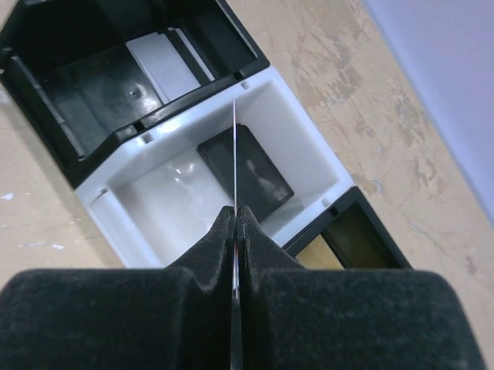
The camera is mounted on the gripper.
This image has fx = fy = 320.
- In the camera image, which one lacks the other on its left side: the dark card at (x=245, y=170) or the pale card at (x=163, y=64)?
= the pale card
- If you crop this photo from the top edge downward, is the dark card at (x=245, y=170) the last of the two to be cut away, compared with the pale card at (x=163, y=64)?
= yes
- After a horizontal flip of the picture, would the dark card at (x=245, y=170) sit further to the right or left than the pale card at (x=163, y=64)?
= left
